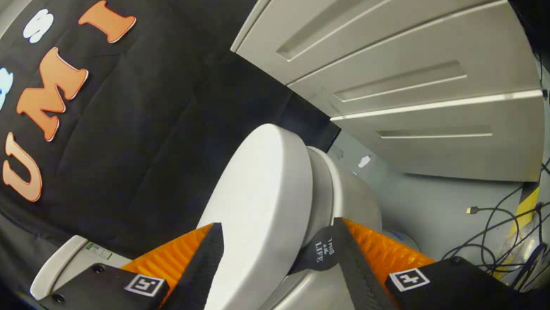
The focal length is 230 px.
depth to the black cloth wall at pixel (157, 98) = 0.83 metres
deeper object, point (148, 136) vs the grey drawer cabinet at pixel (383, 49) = Point (148, 136)
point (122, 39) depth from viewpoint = 0.70 metres
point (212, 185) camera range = 1.01 metres
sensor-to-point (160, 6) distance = 0.72 metres
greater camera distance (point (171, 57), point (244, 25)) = Point (171, 57)
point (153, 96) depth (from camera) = 0.82 metres
